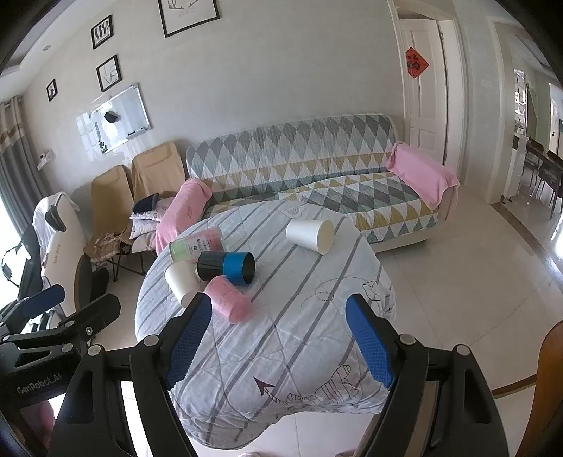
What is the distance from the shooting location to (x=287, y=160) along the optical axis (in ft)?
4.60

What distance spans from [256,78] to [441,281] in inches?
71.64

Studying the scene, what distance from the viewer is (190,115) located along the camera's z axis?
4.343ft

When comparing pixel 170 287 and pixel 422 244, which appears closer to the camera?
pixel 170 287

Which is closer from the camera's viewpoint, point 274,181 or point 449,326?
point 449,326

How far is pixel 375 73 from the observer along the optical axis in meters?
1.20

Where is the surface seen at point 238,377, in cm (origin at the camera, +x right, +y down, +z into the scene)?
(-5.9, 20.7, 28.0)

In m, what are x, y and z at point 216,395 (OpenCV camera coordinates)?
(-0.093, 0.236, 0.260)

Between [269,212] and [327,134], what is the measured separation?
1050 mm

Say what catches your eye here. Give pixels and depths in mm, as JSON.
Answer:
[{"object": "lone white cup", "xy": [310, 235], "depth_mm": 423}, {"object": "pink cup", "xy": [227, 302], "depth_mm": 334}]

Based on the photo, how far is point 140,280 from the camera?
1550 millimetres

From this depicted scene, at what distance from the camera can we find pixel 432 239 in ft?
4.21

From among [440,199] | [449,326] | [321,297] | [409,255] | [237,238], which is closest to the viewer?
[321,297]

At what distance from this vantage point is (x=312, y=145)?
1368 millimetres

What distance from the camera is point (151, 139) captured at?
1383 mm

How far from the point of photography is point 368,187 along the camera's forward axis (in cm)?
128.0

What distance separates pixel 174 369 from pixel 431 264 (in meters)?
1.48

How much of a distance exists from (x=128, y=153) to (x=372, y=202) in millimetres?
1903
